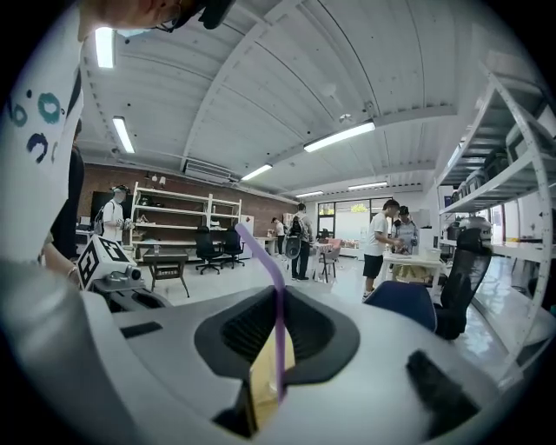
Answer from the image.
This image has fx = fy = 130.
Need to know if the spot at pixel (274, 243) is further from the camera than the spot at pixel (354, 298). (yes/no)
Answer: yes
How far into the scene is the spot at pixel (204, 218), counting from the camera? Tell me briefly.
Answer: Looks like 12.9 feet.
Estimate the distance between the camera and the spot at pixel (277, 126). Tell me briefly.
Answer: That's 7.0 feet.
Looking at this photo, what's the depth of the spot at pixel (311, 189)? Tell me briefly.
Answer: That's 17.2 feet.
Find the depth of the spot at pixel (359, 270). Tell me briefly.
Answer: Depth: 11.6 feet.
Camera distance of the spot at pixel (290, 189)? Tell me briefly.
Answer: The spot at pixel (290, 189) sits about 17.9 feet away.
